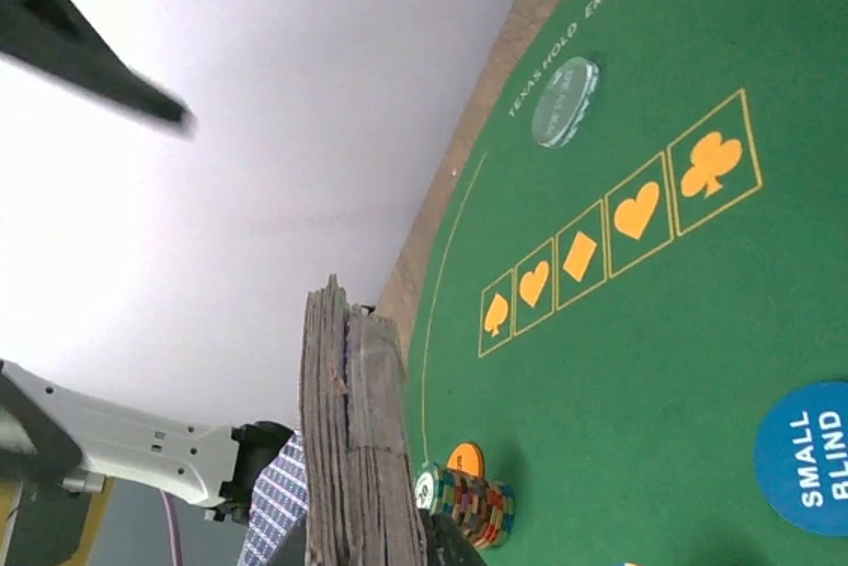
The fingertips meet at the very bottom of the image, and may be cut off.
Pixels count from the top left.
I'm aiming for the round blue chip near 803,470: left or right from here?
right
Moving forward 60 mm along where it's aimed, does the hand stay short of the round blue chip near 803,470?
yes
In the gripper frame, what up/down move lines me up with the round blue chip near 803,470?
down 49 mm
